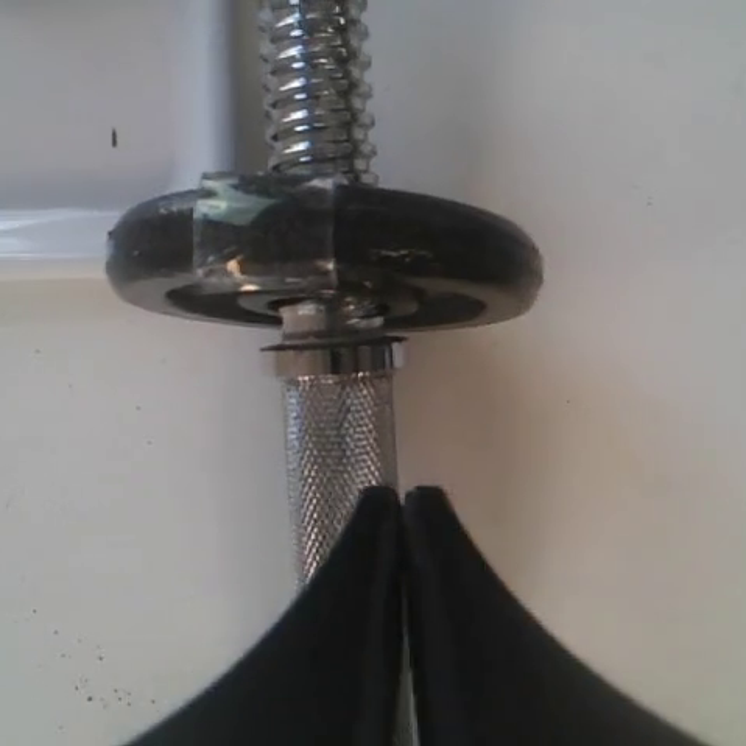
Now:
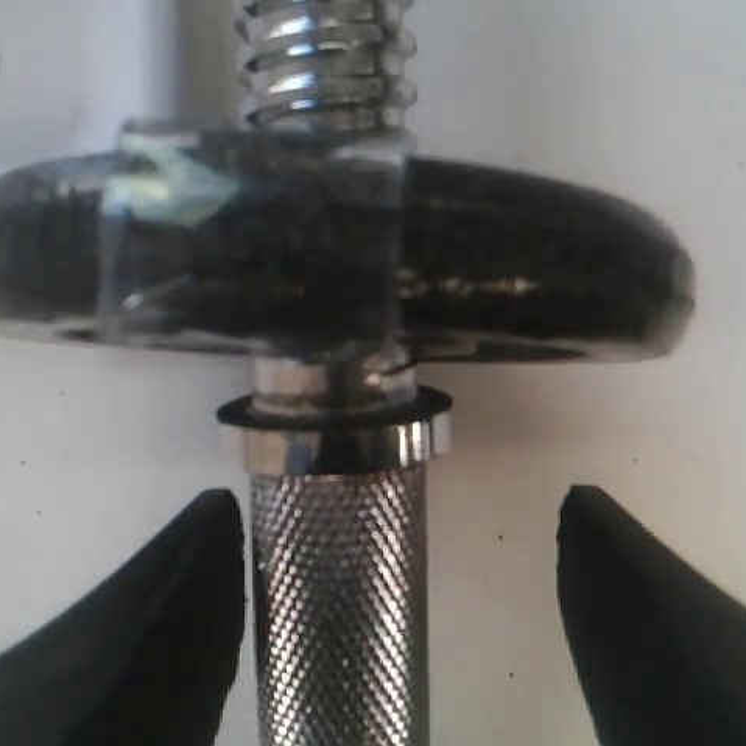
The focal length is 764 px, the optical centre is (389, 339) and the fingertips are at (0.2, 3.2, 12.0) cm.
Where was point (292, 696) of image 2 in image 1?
[309, 515]
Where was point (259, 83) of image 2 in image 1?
[278, 147]
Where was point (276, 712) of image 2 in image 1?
[299, 531]
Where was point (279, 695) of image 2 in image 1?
[303, 517]
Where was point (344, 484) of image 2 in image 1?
[336, 384]
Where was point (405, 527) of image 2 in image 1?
[375, 413]
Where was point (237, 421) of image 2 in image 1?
[272, 349]
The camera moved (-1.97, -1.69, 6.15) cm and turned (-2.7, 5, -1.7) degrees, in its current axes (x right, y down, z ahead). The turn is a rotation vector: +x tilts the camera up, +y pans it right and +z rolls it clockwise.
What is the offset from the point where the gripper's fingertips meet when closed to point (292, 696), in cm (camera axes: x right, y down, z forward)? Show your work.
In image 1: (309, 515)
Lens distortion: small
Corrected for the turn = (309, 515) rotated by (2.7, -5, 1.7) degrees = (237, 476)
Disparity in y = 476 - 696 = -220 px
Pixels from centre = 476 - 339 = 137 px
Depth = (focal length × move down - pixels from centre × move ahead) / disparity = (764 × (-1.69) - 137 × 6.15) / (-220) = (-1291.16 - 842.55) / (-220) = -2133.71 / (-220) = 9.7 cm
Right of the camera = (x - centre x) × depth / focal length = (292 - 389) × 9.7 / 764 = -1.2 cm
Down from the camera = (y - centre y) × depth / focal length = (696 - 339) × 9.7 / 764 = 4.5 cm
From the fingertips = (right, down, depth) - fingertips = (-1.2, 4.5, 9.7) - (0.2, 3.2, 12.0) = (-1.4, 1.3, -2.3) cm
Between the fingers? maybe
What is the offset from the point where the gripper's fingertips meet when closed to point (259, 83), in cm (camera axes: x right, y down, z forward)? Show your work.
In image 1: (278, 147)
Lens distortion: small
Corrected for the turn = (278, 147) rotated by (2.7, -5, 1.7) degrees = (213, 100)
Disparity in x = 213 - 259 = -46 px
Pixels from centre = 213 - 389 = -176 px
Depth = (focal length × move right - pixels from centre × move ahead) / disparity = (764 × (-1.97) - (-176) × 6.15) / (-46) = (-1505.08 - (-1082.4)) / (-46) = -422.68 / (-46) = 9.2 cm
Right of the camera = (x - centre x) × depth / focal length = (259 - 389) × 9.2 / 764 = -1.6 cm
Down from the camera = (y - centre y) × depth / focal length = (83 - 339) × 9.2 / 764 = -3.1 cm
From the fingertips = (right, down, depth) - fingertips = (-1.6, -3.1, 9.2) - (0.2, 3.2, 12.0) = (-1.8, -6.3, -2.8) cm
Between the fingers? no
